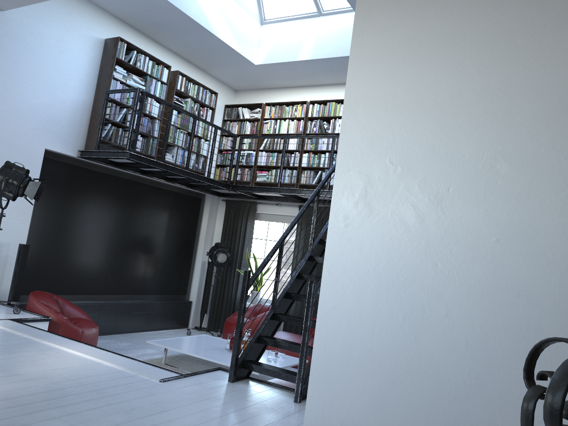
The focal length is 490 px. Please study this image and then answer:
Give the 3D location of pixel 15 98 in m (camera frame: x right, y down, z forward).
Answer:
(-3.19, -1.12, 5.83)

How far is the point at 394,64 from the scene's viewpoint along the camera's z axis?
2.96 m

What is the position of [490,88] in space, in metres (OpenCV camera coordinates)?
(1.11, -0.57, 2.66)

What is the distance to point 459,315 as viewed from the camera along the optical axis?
253 centimetres

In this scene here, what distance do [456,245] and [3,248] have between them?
5.32 meters

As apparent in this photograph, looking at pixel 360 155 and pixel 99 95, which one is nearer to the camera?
pixel 360 155

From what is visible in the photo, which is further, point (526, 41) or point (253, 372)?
point (253, 372)

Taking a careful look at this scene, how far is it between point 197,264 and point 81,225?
8.49ft

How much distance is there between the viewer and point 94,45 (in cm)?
674

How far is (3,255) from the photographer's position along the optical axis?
5.81 meters

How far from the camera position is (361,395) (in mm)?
2707

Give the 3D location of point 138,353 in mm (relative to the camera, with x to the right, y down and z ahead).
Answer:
(-1890, 2082, 6406)

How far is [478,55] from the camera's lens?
8.92 feet

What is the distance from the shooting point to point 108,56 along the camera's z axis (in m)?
6.77

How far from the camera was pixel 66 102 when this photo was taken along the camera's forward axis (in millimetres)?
6412

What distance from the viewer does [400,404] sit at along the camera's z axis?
8.52 ft

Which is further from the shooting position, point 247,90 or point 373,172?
point 247,90

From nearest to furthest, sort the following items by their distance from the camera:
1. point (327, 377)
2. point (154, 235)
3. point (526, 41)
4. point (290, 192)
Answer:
point (526, 41)
point (327, 377)
point (290, 192)
point (154, 235)

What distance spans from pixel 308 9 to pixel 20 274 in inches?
216

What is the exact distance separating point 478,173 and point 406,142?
443 mm

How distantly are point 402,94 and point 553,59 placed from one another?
0.79 m

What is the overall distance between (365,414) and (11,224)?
4.96 meters

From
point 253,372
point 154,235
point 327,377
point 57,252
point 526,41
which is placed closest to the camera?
point 526,41
